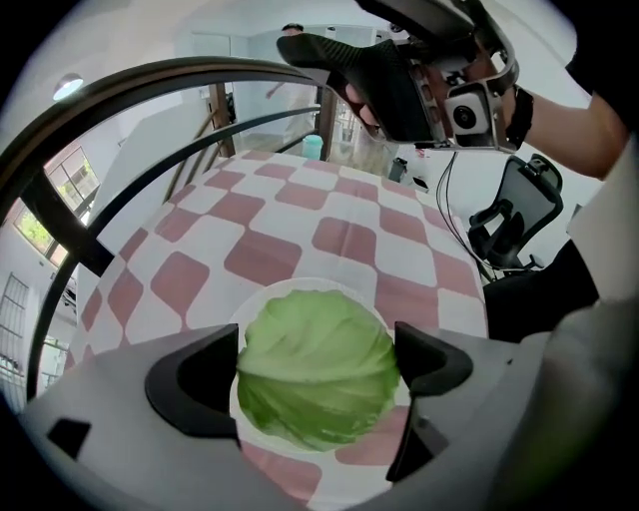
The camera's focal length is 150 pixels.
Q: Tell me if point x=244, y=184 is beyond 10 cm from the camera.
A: yes
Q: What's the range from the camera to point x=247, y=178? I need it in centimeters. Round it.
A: 29 cm
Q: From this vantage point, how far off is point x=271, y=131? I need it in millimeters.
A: 3163 mm
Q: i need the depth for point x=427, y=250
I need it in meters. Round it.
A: 0.23 m
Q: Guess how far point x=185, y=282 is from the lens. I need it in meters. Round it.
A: 0.16 m
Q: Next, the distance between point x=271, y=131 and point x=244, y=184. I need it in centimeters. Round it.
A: 432 cm
